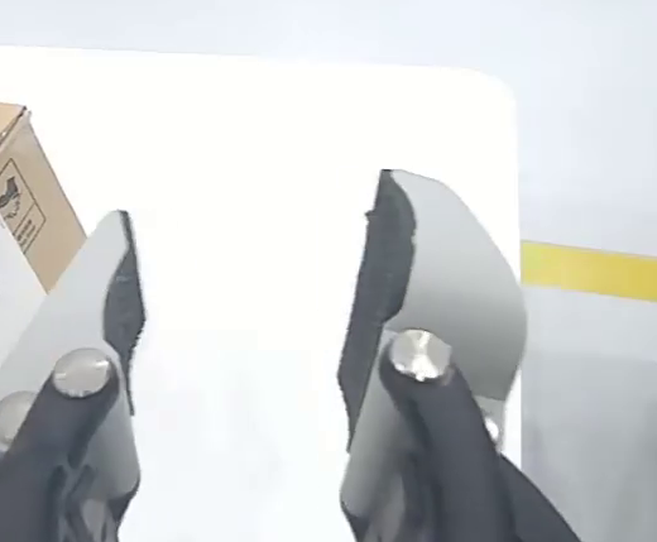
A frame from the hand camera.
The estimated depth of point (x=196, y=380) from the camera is 15 inches.
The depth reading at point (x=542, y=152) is 54 inches.
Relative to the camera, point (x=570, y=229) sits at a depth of 49 inches.
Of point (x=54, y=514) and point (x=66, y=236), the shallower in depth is point (x=54, y=514).
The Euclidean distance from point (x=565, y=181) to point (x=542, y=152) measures 4 inches.
